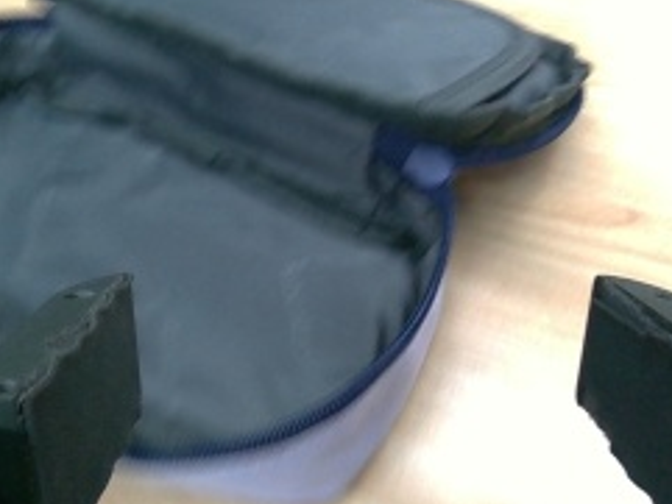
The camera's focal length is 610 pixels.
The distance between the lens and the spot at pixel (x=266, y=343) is 18.0 cm.
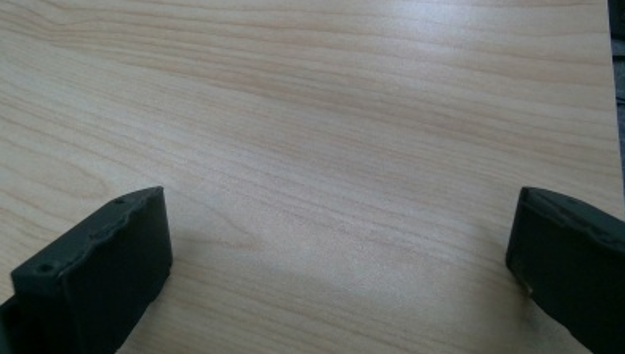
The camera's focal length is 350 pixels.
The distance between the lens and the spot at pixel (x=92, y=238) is 6.2 cm.
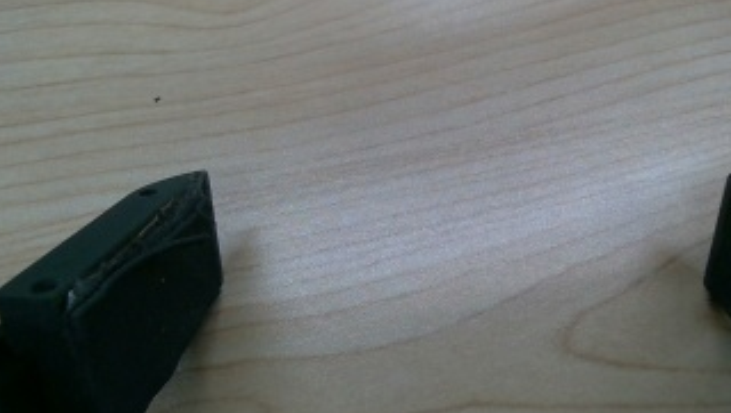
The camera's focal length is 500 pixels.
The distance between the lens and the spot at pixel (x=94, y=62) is 12.4 cm.
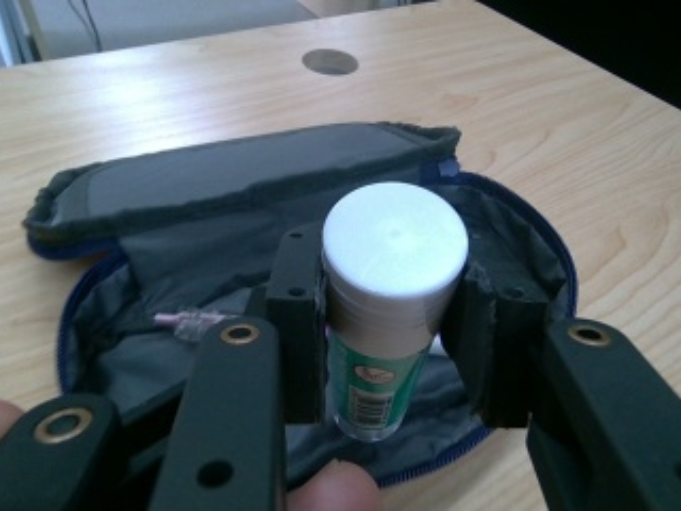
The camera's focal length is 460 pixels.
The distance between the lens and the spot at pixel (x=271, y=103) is 35.0 cm.
